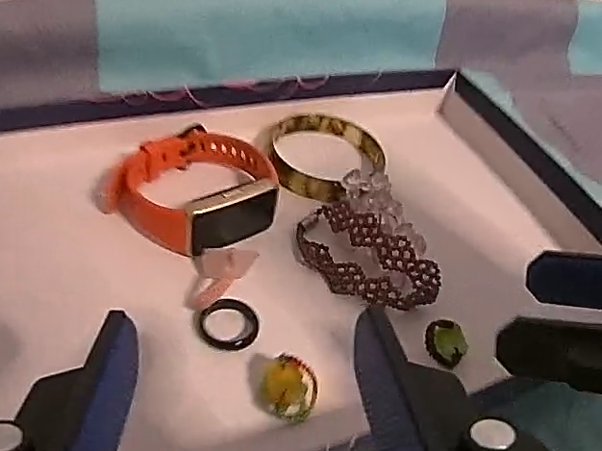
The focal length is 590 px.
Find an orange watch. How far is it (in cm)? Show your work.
Position in the image: (236, 214)
Endpoints: (128, 156), (268, 226)
Apparent size = √((268 - 128)² + (226 - 156)²) = 157 px
Real size ≈ 6.8 cm
Depth = focal length · real size / apparent size = 590 · 6.8 / 157 = 25.6 cm
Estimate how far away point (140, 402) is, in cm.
18.7
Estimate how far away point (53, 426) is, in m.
0.082
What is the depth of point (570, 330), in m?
0.138
